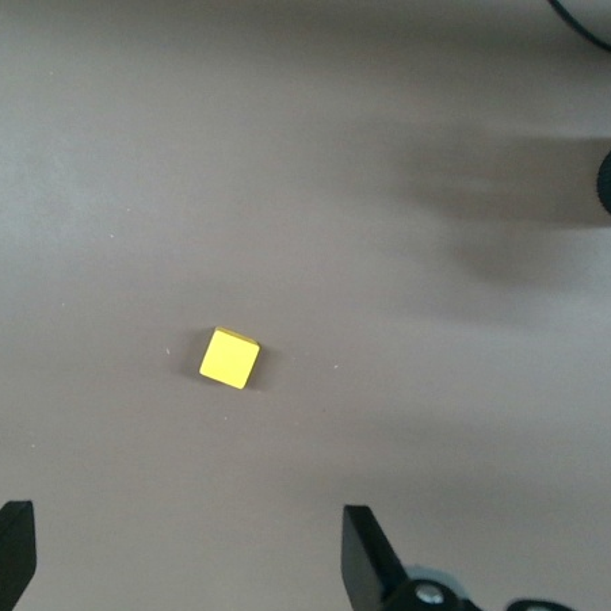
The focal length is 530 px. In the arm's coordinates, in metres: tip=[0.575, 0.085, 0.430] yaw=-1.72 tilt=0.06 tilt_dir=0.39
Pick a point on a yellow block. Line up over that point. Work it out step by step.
Yellow block: at (232, 352)
Where the gripper would land: (226, 361)
Error right in the picture ≈ 0.006 m
Error up in the picture ≈ 0.009 m
Picture right, in the arm's axes = (cos(yaw), sin(yaw)) = (cos(-1.72), sin(-1.72)) = (-0.149, -0.989)
Picture up, in the arm's axes = (-sin(yaw), cos(yaw)) = (0.989, -0.149)
Move = error right × picture right + error up × picture up = 0.006 × (-0.149, -0.989) + 0.009 × (0.989, -0.149) = (0.008, -0.007) m
Target = tip + move = (0.575, 0.085) + (0.008, -0.007) = (0.583, 0.078) m
Distance to move = √(0.008² + (-0.007)²) = 0.011 m
Lined up before the move (within 0.02 m)? 0.011 < 0.02, so yes
